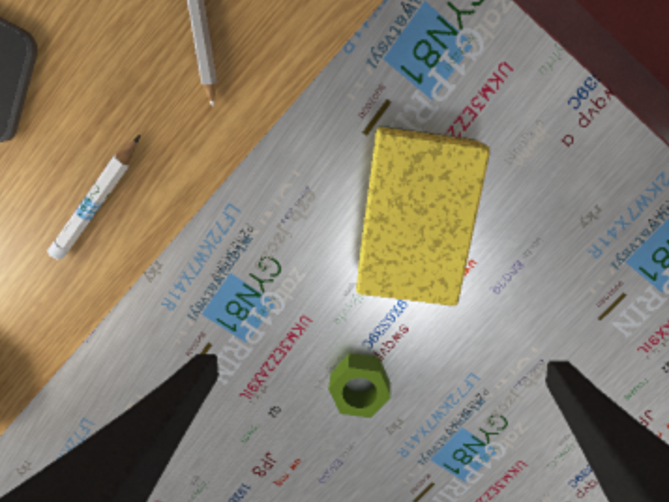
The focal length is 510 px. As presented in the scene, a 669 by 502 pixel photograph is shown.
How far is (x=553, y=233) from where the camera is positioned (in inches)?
12.91

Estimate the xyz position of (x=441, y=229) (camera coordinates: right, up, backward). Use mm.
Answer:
(63, 13, -297)

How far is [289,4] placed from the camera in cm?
30.0

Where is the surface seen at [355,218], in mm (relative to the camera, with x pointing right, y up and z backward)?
(14, 21, -336)

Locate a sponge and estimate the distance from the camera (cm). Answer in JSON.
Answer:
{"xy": [420, 216], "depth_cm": 29.5}

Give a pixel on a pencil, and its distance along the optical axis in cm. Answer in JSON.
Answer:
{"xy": [195, 4], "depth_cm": 29.6}

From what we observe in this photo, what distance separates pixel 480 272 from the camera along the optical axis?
0.340m

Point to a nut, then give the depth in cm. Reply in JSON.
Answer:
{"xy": [353, 398], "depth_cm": 36.6}

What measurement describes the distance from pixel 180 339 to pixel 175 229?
82 mm

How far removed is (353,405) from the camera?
358 millimetres

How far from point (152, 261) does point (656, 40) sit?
3.139 ft

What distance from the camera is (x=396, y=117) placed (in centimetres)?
31.4

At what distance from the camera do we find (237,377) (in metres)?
0.379

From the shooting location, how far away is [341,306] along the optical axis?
0.355 metres

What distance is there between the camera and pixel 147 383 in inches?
15.19

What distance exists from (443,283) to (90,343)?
0.254 m
